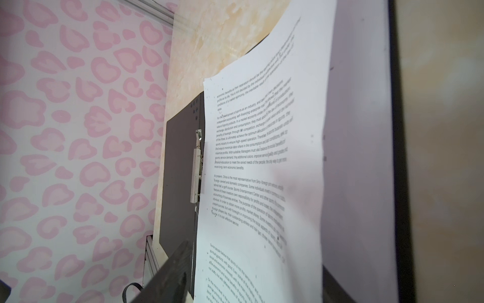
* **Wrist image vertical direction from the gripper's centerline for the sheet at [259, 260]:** down
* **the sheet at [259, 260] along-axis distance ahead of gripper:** 0.030 m
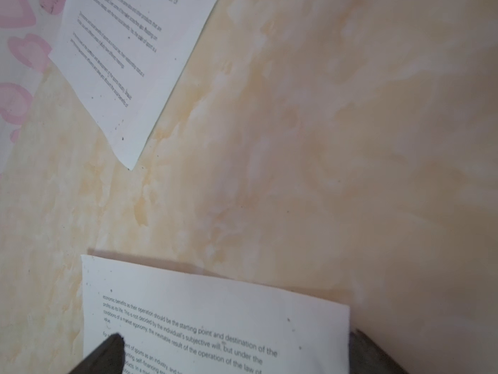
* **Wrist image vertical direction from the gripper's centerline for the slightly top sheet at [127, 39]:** up
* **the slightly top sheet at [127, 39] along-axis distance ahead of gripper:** 0.169 m
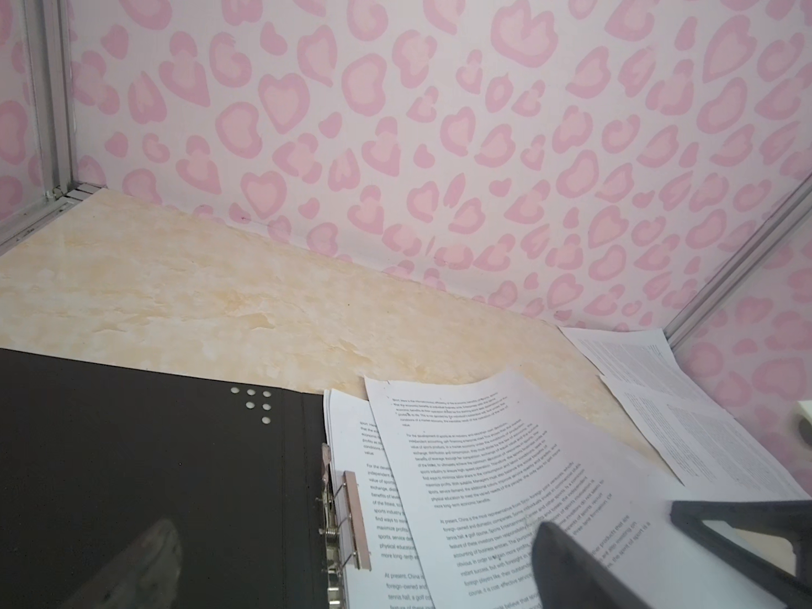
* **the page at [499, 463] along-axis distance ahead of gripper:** 0.223 m
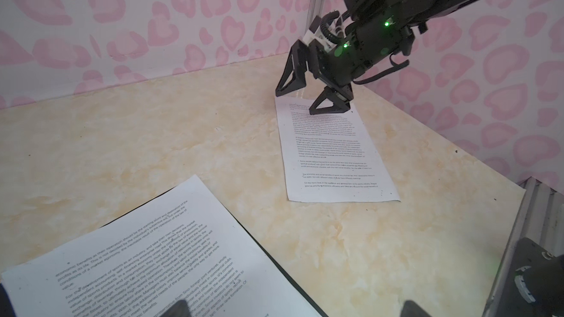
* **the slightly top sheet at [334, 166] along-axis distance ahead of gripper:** 0.322 m
